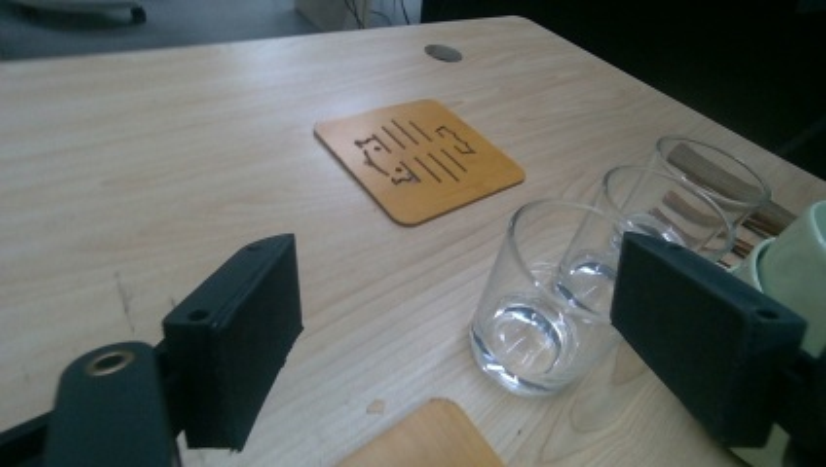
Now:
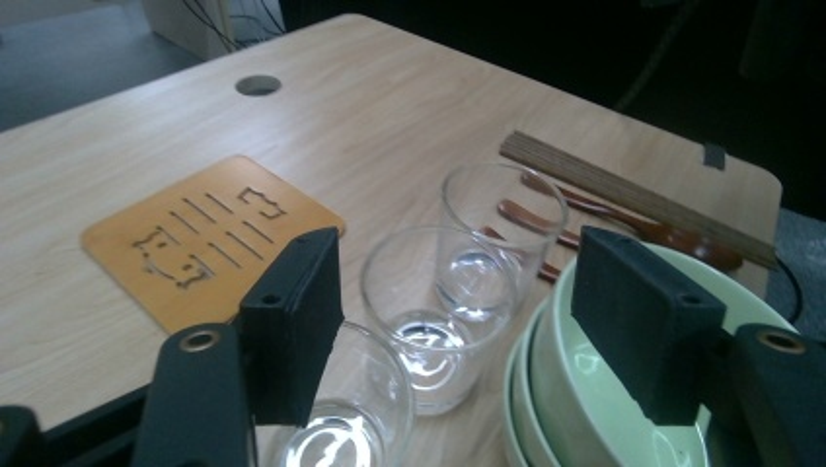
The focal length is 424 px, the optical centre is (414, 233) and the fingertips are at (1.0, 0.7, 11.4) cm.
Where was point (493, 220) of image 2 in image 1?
[661, 207]
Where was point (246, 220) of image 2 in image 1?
[443, 149]
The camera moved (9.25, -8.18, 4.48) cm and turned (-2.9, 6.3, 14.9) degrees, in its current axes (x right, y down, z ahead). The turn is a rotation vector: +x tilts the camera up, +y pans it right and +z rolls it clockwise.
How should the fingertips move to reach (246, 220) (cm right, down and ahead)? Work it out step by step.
Same point in image 1: (443, 149)
Lens distortion: small
Without the rotation = (443, 149) rotated by (2.9, -6.3, -14.9) degrees = (371, 128)
Shift in x = 371 - 246 = 125 px
Pixels from centre = 371 - 414 = -43 px
Depth = (focal length · move right - pixels from centre · move ahead) / shift = (424 · 9.25 - (-43) · 4.48) / 125 = (3922 - (-192.64)) / 125 = 4114.64 / 125 = 32.9 cm
Right of the camera = (x - centre x) · depth / focal length = (246 - 414) · 32.9 / 424 = -13.0 cm
Down from the camera = (y - centre y) · depth / focal length = (220 - 233) · 32.9 / 424 = -1.0 cm
From the fingertips = (right, down, depth) - fingertips = (-13.0, -1.0, 32.9) - (1.0, 0.7, 11.4) = (-14.0, -1.7, 21.5) cm
Between the fingers? no
